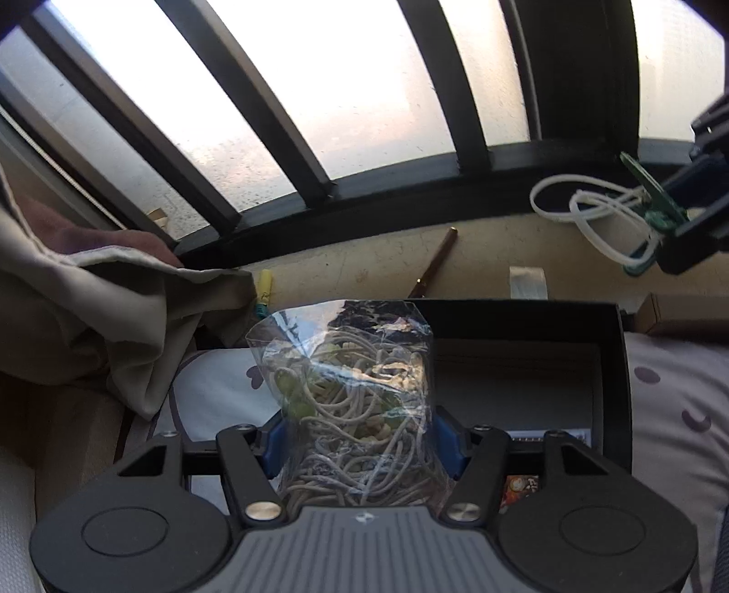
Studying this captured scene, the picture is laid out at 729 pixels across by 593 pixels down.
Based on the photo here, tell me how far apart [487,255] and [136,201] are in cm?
44.2

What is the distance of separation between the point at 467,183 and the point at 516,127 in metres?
0.078

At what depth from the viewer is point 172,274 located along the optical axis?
33.2 cm

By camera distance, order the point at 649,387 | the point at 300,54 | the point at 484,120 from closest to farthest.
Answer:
the point at 649,387 < the point at 300,54 < the point at 484,120

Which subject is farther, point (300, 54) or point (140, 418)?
point (140, 418)

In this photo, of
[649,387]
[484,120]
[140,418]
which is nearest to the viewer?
[649,387]

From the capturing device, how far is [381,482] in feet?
0.382

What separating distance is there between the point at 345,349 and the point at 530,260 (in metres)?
0.258

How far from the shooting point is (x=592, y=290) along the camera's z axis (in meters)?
0.260

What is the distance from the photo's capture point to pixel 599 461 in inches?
2.75

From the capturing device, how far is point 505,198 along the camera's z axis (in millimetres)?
251

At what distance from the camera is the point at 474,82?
0.208 meters

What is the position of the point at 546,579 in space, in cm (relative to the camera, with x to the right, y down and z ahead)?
(3.0, 4.0, 3.8)

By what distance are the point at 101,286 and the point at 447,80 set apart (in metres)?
0.347

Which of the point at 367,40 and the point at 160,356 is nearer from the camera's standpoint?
the point at 367,40

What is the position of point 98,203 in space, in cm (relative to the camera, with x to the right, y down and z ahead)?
(-33.9, -16.4, 31.4)

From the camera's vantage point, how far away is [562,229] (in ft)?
0.998

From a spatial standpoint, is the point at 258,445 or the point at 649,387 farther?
the point at 649,387

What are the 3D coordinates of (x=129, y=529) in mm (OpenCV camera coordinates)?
(-45, 38, 45)

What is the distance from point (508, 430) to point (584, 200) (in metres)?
0.195

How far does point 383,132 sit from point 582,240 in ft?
0.736

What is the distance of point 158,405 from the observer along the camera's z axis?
0.334 m

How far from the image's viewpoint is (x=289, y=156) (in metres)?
0.262
